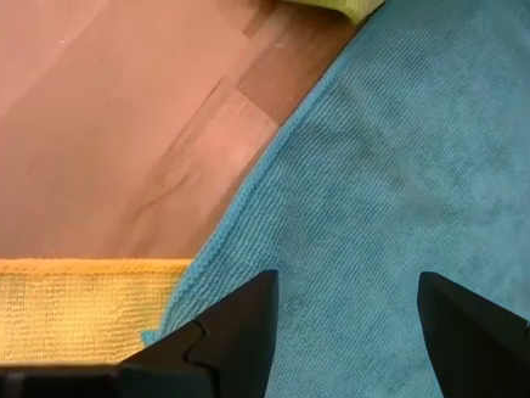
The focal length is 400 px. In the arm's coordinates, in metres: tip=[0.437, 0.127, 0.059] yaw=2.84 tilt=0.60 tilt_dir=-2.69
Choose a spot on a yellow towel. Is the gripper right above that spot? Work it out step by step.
Yellow towel: pixel (18, 310)
Spot straight below the gripper: (271, 273)
Gap right in the image ~ -0.089 m
Gap up in the image ~ -0.009 m
Image right, in the arm's axes = (cos(yaw), sin(yaw)) = (cos(2.84), sin(2.84)) = (-0.955, 0.297)
Image up, in the arm's axes = (-sin(yaw), cos(yaw)) = (-0.297, -0.955)
Move = gap right * image right + gap up * image up = -0.089 * (-0.955, 0.297) + (-0.009) * (-0.297, -0.955) = (0.088, -0.018) m
Goal = tip + move = (0.437, 0.127) + (0.088, -0.018) = (0.525, 0.109) m
Length of the move = sqrt(0.088**2 + (-0.018)**2) = 0.090 m
Lined up (within 0.02 m)? 0.090 >= 0.02, so no
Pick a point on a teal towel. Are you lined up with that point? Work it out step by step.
Teal towel: pixel (443, 168)
Spot straight below the gripper: (271, 273)
Gap right in the image ~ 0.098 m
Gap up in the image ~ 0.055 m
Image right, in the arm's axes = (cos(yaw), sin(yaw)) = (cos(2.84), sin(2.84)) = (-0.955, 0.297)
Image up, in the arm's axes = (-sin(yaw), cos(yaw)) = (-0.297, -0.955)
Move = gap right * image right + gap up * image up = 0.098 * (-0.955, 0.297) + 0.055 * (-0.297, -0.955) = (-0.110, -0.023) m
Goal = tip + move = (0.437, 0.127) + (-0.110, -0.023) = (0.327, 0.104) m
Length of the move = sqrt((-0.110)**2 + (-0.023)**2) = 0.112 m
Lined up (within 0.02 m)? 0.112 >= 0.02, so no
